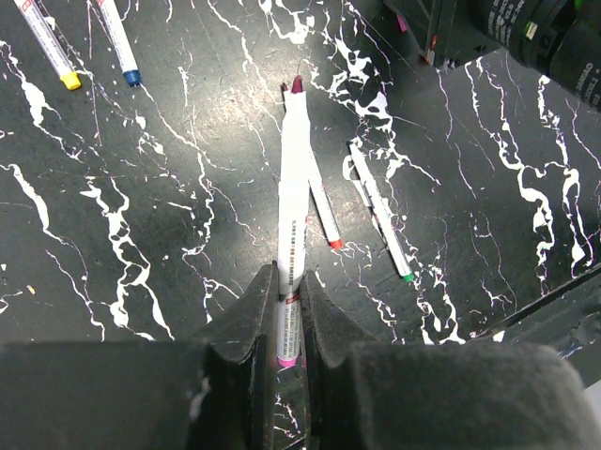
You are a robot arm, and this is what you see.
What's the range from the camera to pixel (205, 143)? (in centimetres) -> about 27.4 centimetres
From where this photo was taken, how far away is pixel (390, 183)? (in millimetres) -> about 310 millimetres
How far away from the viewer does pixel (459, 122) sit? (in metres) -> about 0.313 metres
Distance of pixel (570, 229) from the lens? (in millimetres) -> about 358 millimetres
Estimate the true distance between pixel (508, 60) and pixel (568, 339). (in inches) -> about 11.4 inches
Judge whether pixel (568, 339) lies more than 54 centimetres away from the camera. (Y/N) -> N
